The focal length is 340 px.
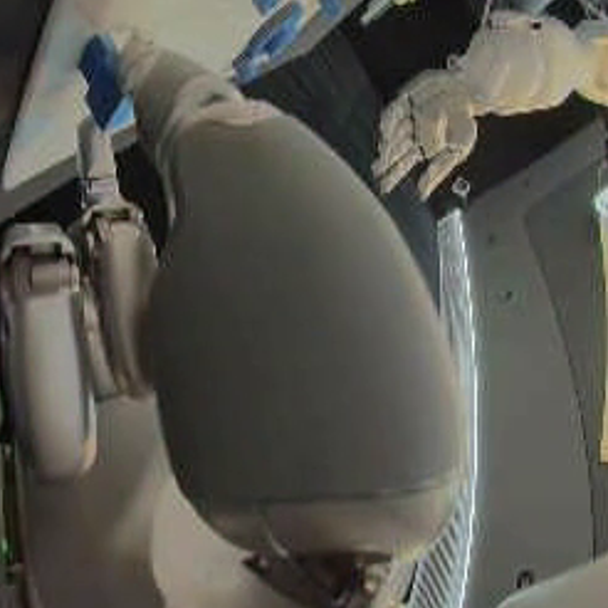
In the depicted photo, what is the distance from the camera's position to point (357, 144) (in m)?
1.766

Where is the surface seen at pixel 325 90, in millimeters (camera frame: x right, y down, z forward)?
(152, -868, 1609)

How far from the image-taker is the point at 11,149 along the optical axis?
9.9 centimetres

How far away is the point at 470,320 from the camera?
2175mm

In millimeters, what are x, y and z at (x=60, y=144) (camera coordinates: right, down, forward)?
(-134, -68, 141)

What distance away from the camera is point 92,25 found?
0.074 metres

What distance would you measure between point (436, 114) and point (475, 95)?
0.063 m

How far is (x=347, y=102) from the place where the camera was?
1.838m

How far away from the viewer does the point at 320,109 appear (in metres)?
1.495

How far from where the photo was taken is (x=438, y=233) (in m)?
2.832

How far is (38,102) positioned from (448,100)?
17.72 inches

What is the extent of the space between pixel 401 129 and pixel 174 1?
14.30 inches

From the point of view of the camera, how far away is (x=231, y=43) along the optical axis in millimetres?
213

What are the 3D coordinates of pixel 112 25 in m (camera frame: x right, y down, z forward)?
(-0.063, -0.077, 0.083)

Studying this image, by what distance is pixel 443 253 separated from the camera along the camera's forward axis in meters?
2.668
